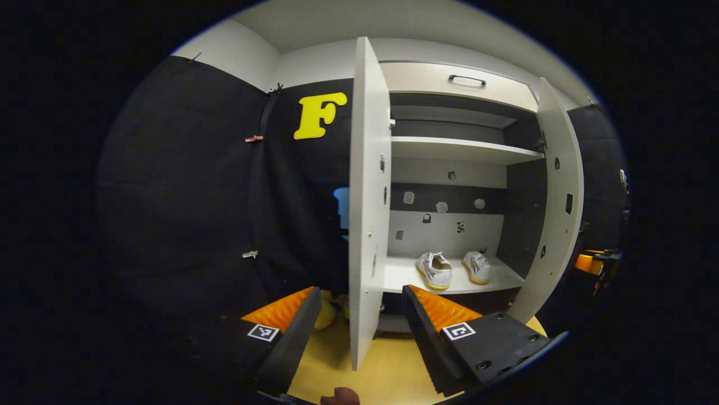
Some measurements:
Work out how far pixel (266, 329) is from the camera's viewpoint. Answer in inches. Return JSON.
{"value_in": 2.5}
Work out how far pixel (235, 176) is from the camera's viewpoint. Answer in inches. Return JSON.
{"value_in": 30.1}
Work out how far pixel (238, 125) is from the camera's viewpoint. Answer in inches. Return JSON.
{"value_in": 28.6}
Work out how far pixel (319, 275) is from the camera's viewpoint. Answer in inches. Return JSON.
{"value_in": 36.6}
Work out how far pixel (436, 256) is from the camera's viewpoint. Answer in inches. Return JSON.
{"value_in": 20.8}
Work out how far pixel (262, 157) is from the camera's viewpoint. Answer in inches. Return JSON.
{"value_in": 35.1}
